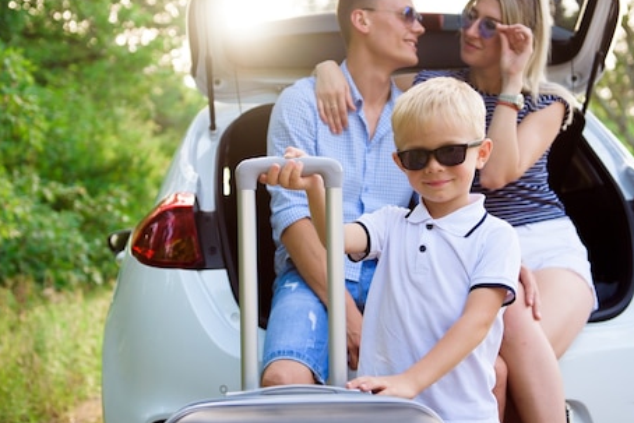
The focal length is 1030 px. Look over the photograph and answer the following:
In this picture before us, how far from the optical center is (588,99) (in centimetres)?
374

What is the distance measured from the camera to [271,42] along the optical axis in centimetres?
400

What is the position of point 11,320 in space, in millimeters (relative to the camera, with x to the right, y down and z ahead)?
(-2070, 739, 6996)

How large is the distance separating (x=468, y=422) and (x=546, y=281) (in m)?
0.68

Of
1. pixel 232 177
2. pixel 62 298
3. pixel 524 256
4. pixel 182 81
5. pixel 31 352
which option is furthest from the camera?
pixel 182 81

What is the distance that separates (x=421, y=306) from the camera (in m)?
2.52

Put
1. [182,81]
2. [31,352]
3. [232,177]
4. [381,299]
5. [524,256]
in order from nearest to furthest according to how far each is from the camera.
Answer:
[381,299]
[524,256]
[232,177]
[31,352]
[182,81]

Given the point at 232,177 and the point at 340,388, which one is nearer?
the point at 340,388

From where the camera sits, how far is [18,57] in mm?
8173

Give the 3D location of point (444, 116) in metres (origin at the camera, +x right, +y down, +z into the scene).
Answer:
(0.31, -0.23, 2.46)

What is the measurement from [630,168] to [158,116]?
64.9 feet

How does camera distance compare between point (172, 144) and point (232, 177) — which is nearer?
point (232, 177)

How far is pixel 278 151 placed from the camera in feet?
10.7

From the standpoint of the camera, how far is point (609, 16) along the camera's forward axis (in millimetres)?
3868

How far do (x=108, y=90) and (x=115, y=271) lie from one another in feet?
8.81

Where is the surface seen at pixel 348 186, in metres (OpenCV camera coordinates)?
(0.10, -0.08, 3.24)

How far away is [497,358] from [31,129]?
21.0 ft

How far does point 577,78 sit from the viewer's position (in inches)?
159

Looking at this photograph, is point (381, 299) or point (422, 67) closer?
point (381, 299)

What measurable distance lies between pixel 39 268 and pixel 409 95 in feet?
25.4

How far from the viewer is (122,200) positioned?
10.9 m

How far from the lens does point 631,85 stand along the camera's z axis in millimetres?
13162

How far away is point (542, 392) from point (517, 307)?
0.23 m
